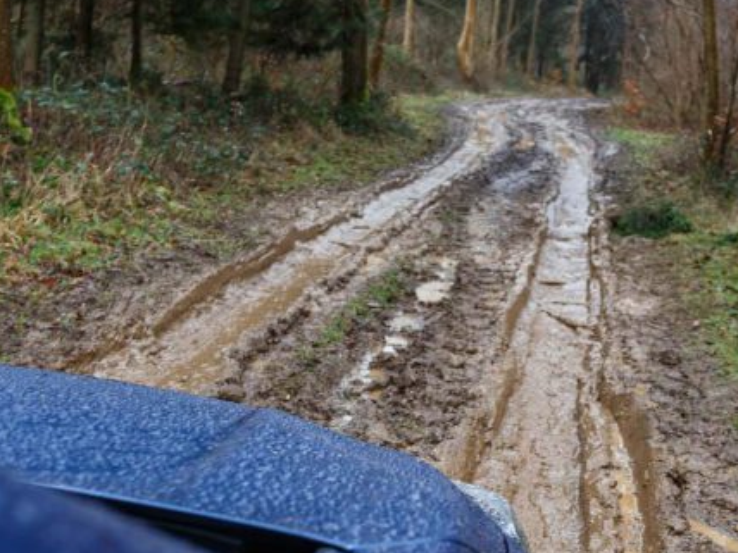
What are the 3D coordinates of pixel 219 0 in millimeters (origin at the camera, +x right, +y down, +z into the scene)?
(-2332, -4370, 15252)

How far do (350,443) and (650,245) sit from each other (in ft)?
30.3

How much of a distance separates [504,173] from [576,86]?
100 feet

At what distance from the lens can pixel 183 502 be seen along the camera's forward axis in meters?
1.68

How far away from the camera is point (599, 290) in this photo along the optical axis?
345 inches

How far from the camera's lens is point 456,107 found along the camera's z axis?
90.8 ft

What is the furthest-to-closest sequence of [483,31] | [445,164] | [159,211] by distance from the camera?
[483,31]
[445,164]
[159,211]

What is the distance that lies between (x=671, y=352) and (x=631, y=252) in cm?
349

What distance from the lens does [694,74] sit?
20922 mm

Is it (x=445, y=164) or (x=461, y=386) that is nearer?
(x=461, y=386)

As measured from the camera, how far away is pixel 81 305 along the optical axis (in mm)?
7126

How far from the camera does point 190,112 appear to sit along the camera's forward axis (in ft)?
46.2

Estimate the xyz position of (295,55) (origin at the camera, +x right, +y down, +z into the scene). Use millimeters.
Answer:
(-1421, -4387, 18999)

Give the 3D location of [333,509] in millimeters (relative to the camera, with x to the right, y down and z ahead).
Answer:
(-62, 426, 1722)

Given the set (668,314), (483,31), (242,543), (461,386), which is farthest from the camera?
(483,31)

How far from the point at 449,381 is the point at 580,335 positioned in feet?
5.60

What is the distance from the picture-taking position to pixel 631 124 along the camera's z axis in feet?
86.8

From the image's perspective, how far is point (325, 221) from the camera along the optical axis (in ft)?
33.8

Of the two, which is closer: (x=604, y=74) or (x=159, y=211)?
(x=159, y=211)

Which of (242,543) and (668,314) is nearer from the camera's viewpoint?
(242,543)

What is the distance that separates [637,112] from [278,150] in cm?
1562

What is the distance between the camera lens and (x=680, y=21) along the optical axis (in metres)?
20.9

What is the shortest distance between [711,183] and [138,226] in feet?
28.3
